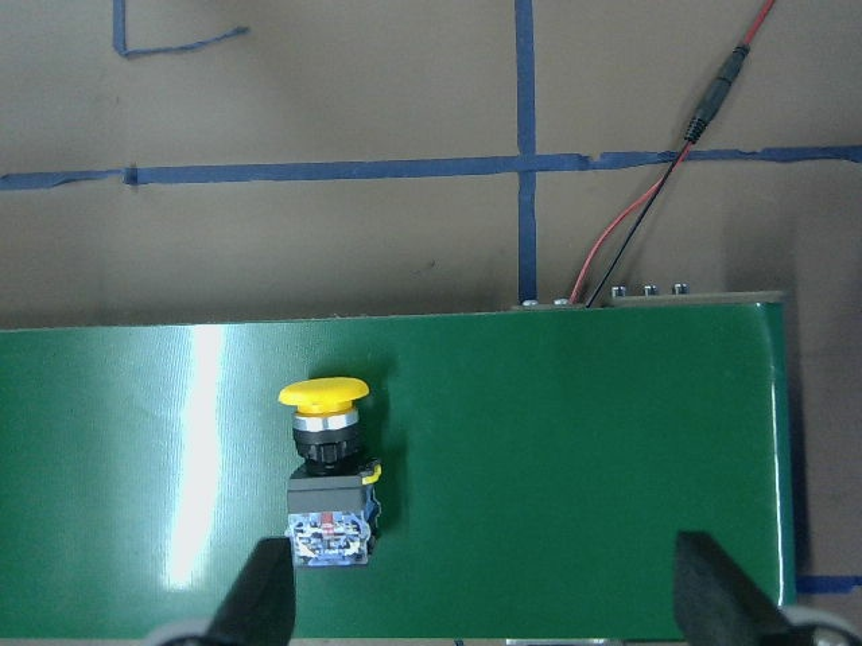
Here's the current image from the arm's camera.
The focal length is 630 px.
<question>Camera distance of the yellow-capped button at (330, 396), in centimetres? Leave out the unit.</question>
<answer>27.1</answer>
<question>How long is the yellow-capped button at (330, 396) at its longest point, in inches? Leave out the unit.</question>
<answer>1.5</answer>
